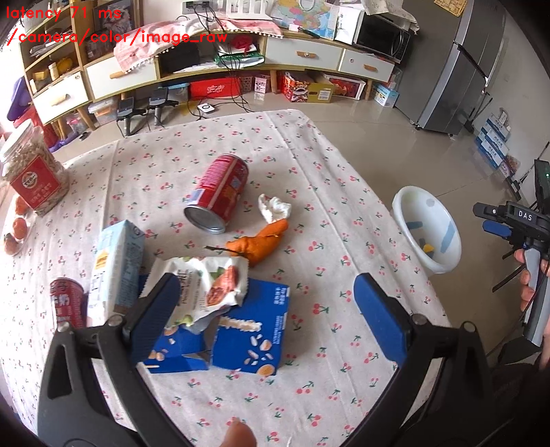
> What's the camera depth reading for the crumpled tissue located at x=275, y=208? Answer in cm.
approx. 25.2 centimetres
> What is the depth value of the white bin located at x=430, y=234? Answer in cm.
approx. 38.1 centimetres
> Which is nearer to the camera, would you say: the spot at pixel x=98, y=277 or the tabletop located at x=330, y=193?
the spot at pixel x=98, y=277
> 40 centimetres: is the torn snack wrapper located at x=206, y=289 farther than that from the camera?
no
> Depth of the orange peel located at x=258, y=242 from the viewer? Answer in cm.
approx. 22.1 centimetres
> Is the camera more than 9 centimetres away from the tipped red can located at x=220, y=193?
yes
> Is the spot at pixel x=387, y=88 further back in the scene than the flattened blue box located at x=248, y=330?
yes
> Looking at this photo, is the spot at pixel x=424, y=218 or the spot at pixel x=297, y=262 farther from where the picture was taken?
the spot at pixel x=424, y=218
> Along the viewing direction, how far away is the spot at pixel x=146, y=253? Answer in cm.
approx. 21.9 centimetres
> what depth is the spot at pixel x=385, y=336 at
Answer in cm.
approx. 6.7 centimetres
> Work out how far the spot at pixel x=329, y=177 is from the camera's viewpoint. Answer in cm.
approx. 31.3 centimetres
